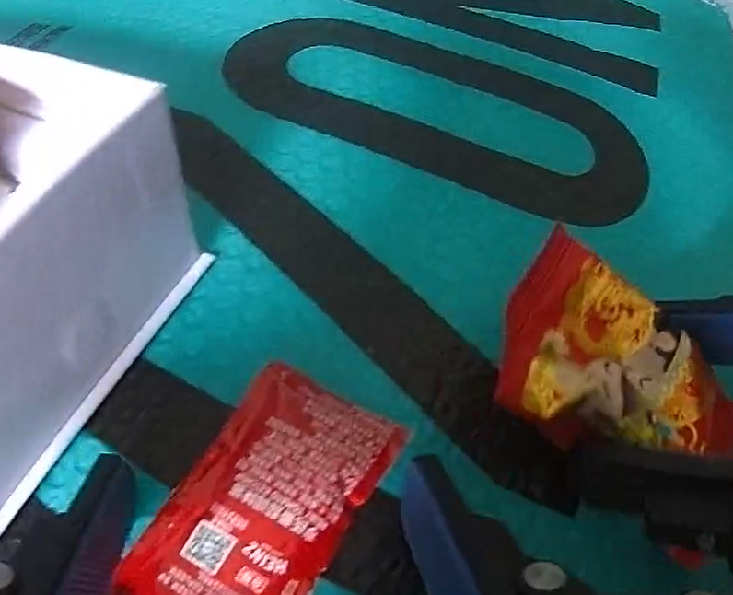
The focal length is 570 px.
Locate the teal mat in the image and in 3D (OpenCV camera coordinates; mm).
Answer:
[472, 29], at (53, -122, 238)

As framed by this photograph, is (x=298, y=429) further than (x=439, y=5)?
No

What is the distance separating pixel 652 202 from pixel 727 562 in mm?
119

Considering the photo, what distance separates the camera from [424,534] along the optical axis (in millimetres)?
100

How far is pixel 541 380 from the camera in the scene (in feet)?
0.368

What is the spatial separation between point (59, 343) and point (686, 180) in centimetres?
21.1

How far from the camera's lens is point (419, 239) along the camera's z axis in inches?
6.39

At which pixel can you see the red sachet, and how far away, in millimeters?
(261,554), 105 millimeters

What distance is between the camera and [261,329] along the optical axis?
0.140 meters

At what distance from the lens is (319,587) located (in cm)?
10.6

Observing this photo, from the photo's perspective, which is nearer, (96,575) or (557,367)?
(96,575)

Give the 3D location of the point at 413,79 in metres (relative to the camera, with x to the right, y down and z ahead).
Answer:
(0.020, -0.085, 0.210)

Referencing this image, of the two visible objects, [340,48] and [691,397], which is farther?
[340,48]

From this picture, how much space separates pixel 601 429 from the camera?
0.111 m

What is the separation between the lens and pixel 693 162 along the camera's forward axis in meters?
0.194

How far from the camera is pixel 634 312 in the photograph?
0.379ft

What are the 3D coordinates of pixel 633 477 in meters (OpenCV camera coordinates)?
(0.054, 0.035, 0.100)

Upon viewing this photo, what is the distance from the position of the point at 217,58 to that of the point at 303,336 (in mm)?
135

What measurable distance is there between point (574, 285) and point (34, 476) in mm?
127
